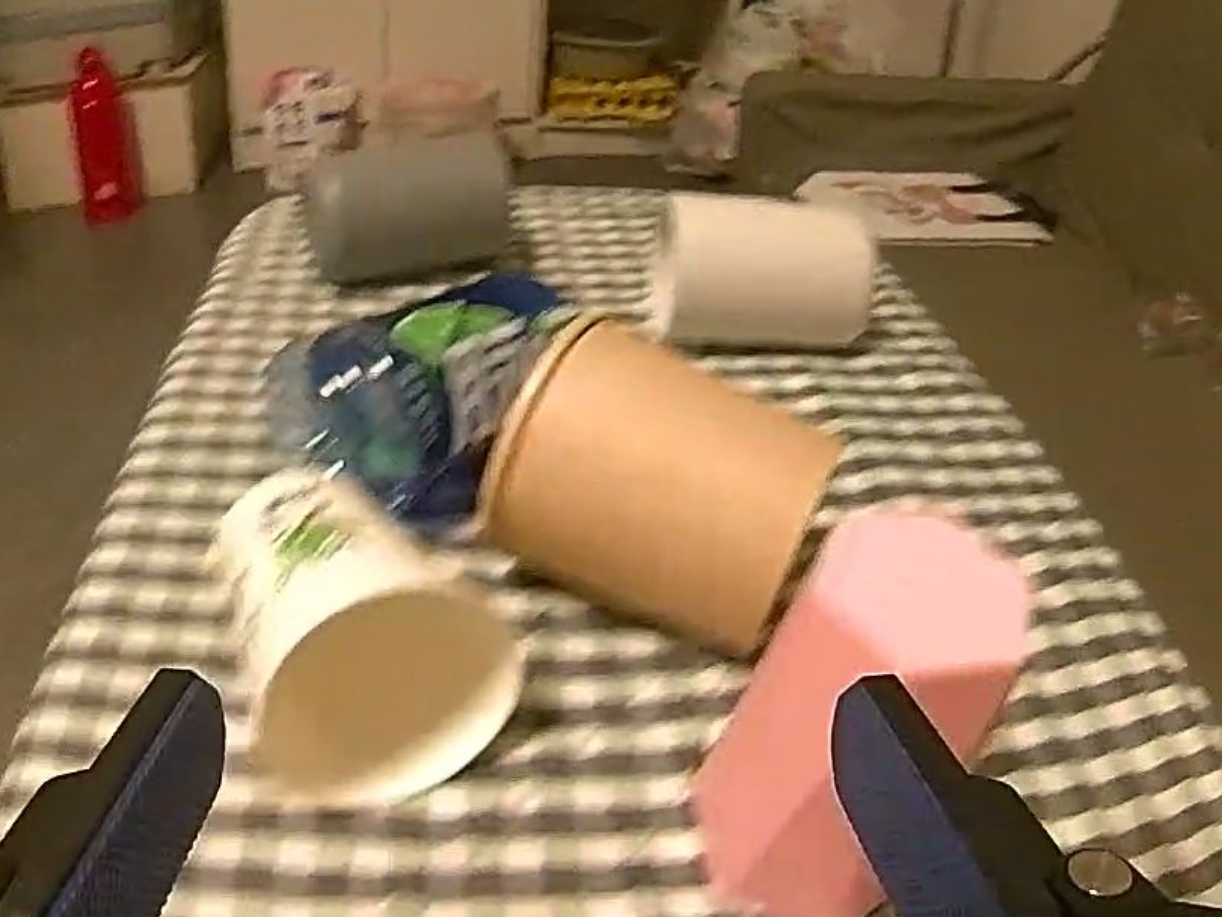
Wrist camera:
Query: How far should the white paper cup at (379, 668) move left/right, up/down and forward/back, in the camera's frame, to reach where the brown paper cup at (638, 484) is? Give it in inches.
Result: Right: 2.6 inches, up: 1.7 inches, forward: 1.3 inches
Query: In terms of width, is the white paper cup at (379, 668) smaller than 1 inch? Write 1 for yes and 0 for no.
Result: 0
